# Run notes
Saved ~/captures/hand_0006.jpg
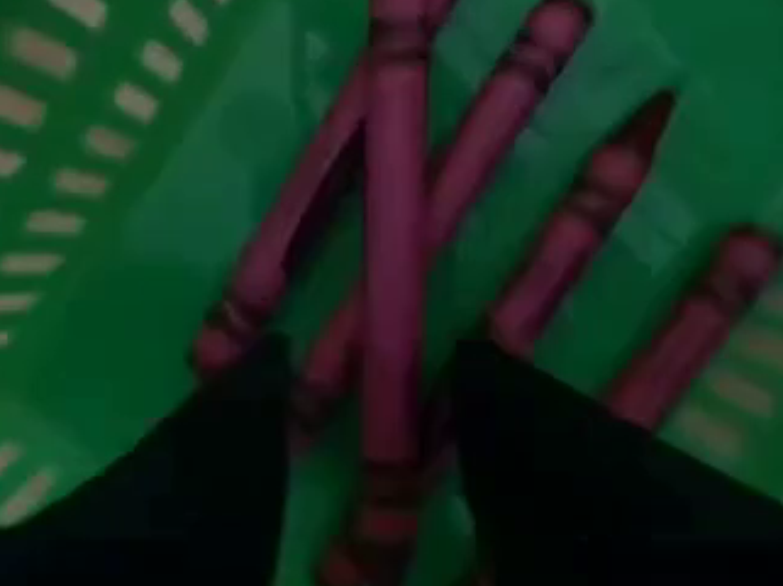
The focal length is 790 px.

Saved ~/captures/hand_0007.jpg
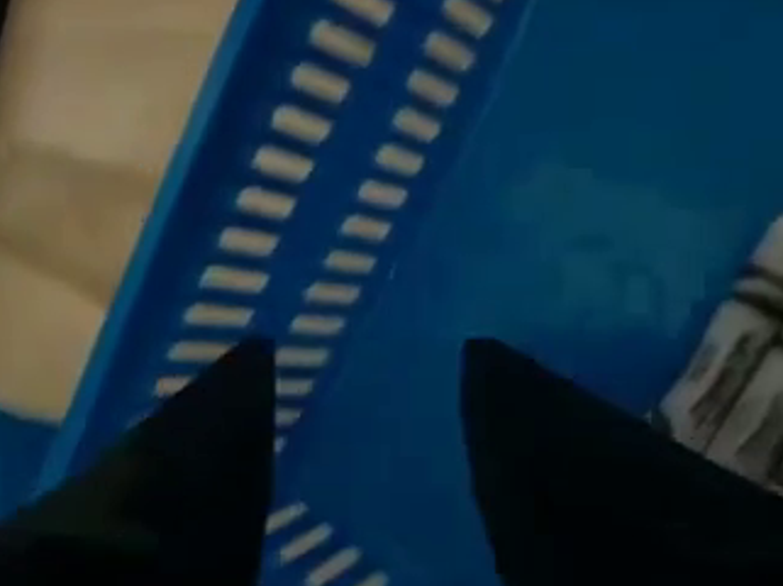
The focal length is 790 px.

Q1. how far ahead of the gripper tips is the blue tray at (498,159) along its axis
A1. approx. 5.7 cm

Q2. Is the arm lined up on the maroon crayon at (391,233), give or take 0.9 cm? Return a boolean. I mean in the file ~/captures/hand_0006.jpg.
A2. false

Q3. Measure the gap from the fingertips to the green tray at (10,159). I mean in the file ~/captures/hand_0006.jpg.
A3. approx. 5.7 cm

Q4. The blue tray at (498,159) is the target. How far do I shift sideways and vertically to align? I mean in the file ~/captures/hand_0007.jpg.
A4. 2.8 cm to the right and 1.6 cm up

